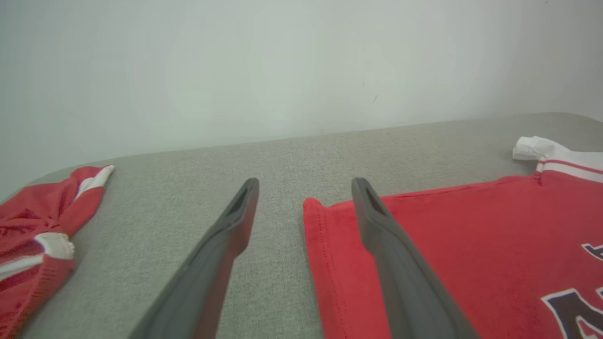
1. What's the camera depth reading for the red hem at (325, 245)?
18.2 centimetres
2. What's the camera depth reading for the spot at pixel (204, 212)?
21.6 centimetres
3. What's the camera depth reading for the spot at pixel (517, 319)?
13.5 centimetres
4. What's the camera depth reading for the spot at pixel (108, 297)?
15.4 centimetres
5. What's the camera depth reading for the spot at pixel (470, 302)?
14.5 centimetres
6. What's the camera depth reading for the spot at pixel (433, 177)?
25.4 centimetres
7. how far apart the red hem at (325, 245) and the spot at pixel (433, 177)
15.9 centimetres
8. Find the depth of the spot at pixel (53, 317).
14.3 centimetres
